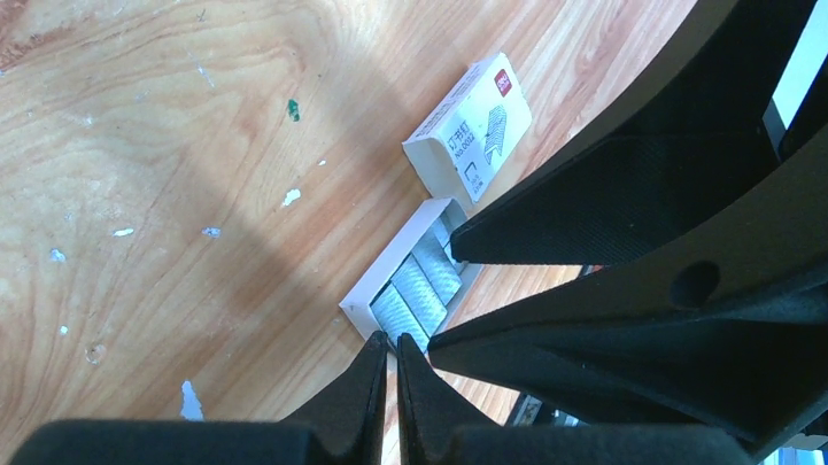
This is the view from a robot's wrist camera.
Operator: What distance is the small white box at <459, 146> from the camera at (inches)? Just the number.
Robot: 6.6
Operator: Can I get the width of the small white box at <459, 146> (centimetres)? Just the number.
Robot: 3.2
